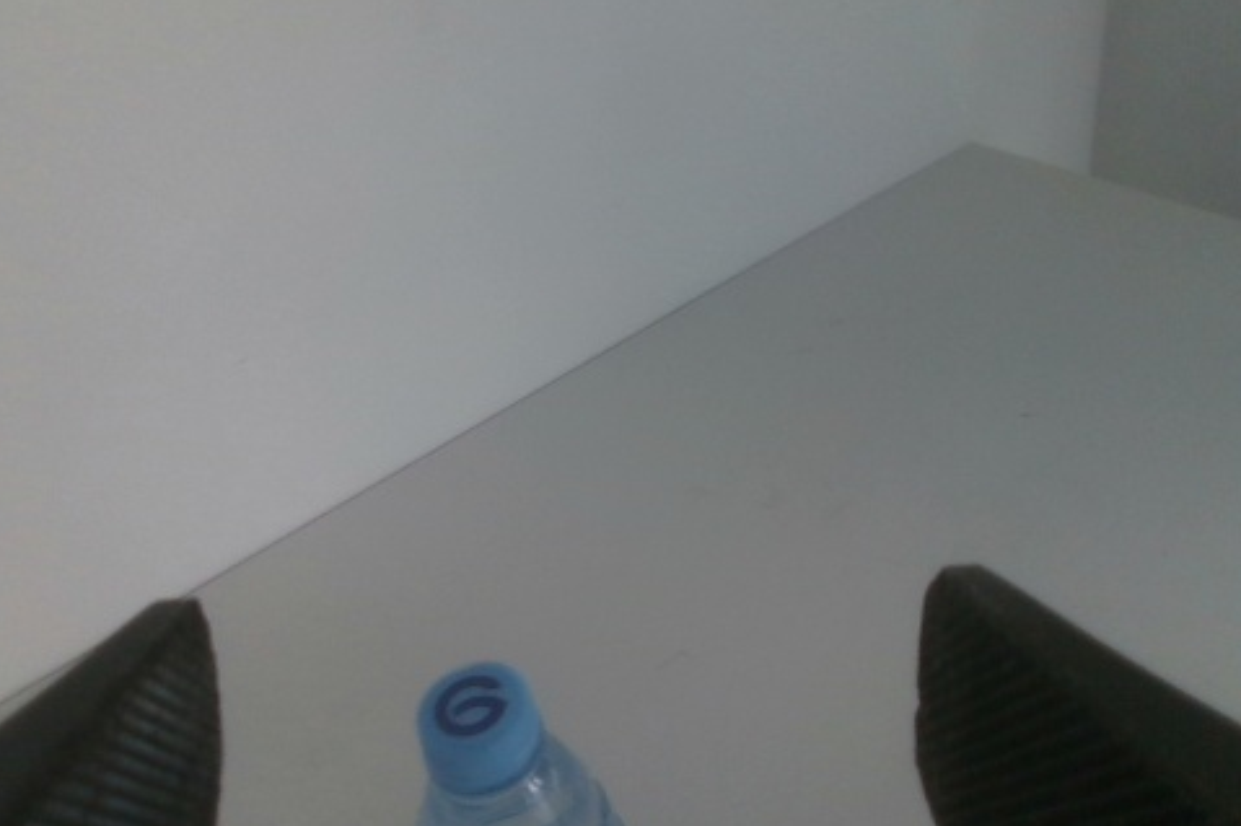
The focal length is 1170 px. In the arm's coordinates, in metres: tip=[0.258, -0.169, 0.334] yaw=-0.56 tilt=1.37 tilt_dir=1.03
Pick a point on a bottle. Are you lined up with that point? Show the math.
Bottle: at (514, 785)
Going straight down, the gripper lands: below the image
Gap right in the image ≈ -0.033 m
Gap up in the image ≈ 0.113 m
Image right, in the arm's axes = (cos(yaw), sin(yaw)) = (cos(-0.56), sin(-0.56)) = (0.847, -0.531)
Image up, in the arm's axes = (-sin(yaw), cos(yaw)) = (0.531, 0.847)
Move = gap right × image right + gap up × image up = -0.033 × (0.847, -0.531) + 0.113 × (0.531, 0.847) = (0.032, 0.113) m
Goal = tip + move = (0.258, -0.169) + (0.032, 0.113) = (0.290, -0.056) m
Distance to move = √(0.032² + 0.113²) = 0.117 m
Lined up (within 0.02 m)? 0.117 ≥ 0.02, so no
